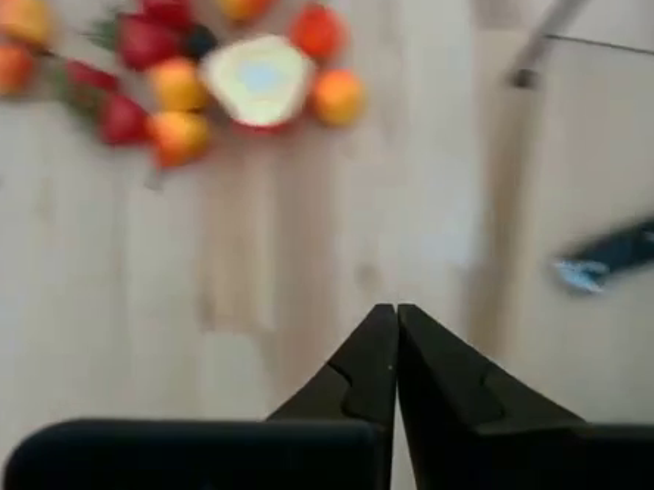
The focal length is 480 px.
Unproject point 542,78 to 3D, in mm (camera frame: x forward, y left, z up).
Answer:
(241, -112, 86)

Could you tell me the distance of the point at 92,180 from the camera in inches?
11.55

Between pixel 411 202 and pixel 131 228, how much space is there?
16.7 centimetres

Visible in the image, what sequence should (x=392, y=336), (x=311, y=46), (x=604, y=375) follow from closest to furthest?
1. (x=392, y=336)
2. (x=604, y=375)
3. (x=311, y=46)

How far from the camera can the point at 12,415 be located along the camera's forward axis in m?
0.281

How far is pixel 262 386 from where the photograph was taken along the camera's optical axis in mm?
276

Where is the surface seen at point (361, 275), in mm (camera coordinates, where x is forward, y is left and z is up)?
(280, -21, -18)

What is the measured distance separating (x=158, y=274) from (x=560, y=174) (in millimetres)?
229

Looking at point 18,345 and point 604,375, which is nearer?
point 604,375

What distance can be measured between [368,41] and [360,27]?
1.1 cm

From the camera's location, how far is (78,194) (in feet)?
0.960

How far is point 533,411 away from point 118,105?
0.272m

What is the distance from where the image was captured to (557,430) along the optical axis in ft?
0.124

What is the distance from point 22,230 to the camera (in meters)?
0.292

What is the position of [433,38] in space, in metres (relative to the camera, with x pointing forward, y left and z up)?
(0.293, -0.067, 0.129)

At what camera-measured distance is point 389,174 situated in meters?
0.285

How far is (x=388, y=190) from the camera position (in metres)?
0.284

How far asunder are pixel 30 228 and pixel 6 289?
38 millimetres

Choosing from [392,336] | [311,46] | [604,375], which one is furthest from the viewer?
[311,46]

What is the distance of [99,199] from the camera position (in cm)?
29.2

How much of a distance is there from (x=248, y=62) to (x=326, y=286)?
0.134 m

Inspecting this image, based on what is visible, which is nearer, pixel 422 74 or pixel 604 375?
pixel 604 375

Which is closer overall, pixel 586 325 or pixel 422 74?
pixel 586 325
